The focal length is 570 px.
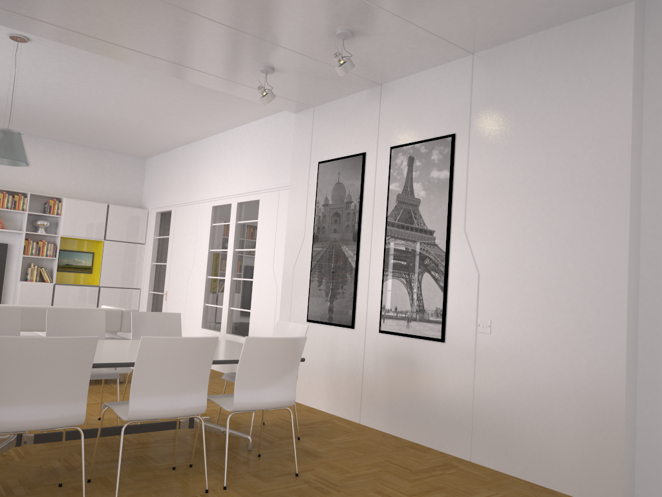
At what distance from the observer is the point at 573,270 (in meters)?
3.98

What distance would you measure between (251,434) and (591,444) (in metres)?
2.43

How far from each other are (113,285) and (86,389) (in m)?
7.69

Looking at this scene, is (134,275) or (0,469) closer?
(0,469)

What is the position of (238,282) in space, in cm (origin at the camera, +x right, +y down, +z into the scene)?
(-127, 64, 793)

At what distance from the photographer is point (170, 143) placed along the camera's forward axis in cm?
973

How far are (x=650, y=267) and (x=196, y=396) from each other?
2999 mm

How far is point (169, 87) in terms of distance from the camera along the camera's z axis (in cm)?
681

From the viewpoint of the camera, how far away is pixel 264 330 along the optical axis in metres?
7.22

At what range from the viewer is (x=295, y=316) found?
21.2ft

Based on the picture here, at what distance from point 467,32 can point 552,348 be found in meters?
2.47

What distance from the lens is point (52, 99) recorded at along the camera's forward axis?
7.67m

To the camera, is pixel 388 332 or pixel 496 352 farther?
pixel 388 332

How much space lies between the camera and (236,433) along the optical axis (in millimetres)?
4348

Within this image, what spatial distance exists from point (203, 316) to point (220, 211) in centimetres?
159

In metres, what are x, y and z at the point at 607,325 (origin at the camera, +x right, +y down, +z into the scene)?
(1.81, 0.58, 3.75)

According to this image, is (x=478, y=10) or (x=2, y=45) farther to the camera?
(x=2, y=45)

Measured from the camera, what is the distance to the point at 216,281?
8426 mm

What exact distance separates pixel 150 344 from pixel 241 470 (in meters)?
1.25

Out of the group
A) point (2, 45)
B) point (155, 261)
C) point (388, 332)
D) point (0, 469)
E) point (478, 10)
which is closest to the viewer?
point (0, 469)

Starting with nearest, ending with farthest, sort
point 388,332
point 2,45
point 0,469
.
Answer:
point 0,469, point 388,332, point 2,45

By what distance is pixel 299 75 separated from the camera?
5.65 metres

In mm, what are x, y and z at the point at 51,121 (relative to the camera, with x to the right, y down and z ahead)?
(-4305, -1761, 8826)
